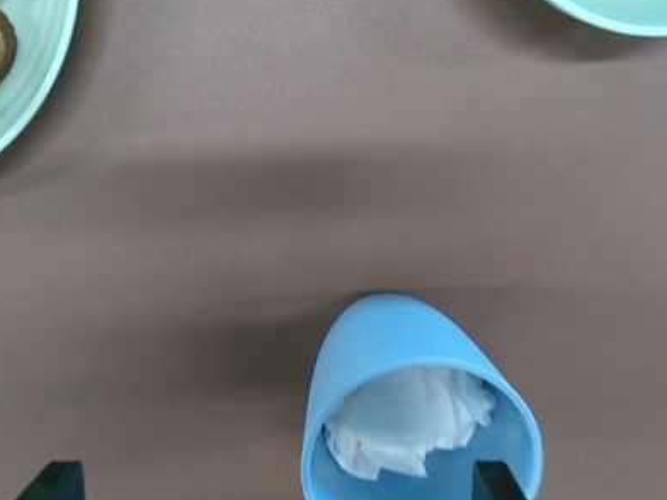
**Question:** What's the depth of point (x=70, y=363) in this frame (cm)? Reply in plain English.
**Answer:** From where the picture was taken, point (x=70, y=363) is about 31.0 cm away.

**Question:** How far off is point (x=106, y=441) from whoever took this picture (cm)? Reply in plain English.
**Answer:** The camera sees point (x=106, y=441) at a depth of 32.1 cm.

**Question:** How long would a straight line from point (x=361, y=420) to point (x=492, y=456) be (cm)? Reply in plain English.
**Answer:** Going straight from point (x=361, y=420) to point (x=492, y=456) covers 5.1 cm.

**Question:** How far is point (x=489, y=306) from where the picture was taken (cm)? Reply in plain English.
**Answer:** The estimated depth of point (x=489, y=306) from the camera is 31.3 cm.

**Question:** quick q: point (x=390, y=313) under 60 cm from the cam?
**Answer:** Yes.

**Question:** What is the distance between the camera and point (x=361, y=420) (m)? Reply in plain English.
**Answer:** The estimated depth of point (x=361, y=420) from the camera is 0.263 m.

